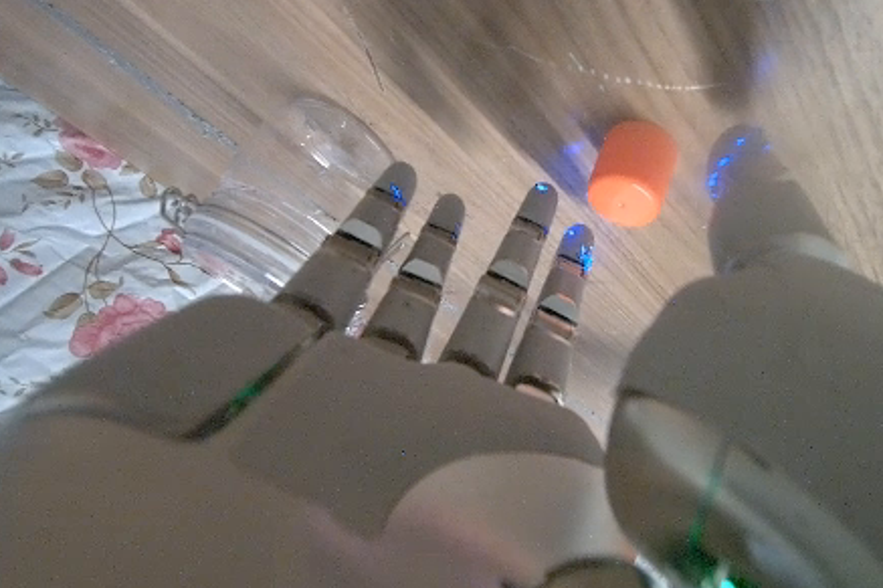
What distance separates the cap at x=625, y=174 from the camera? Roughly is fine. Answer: 0.15 meters
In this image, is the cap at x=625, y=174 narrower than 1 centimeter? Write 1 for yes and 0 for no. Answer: 0
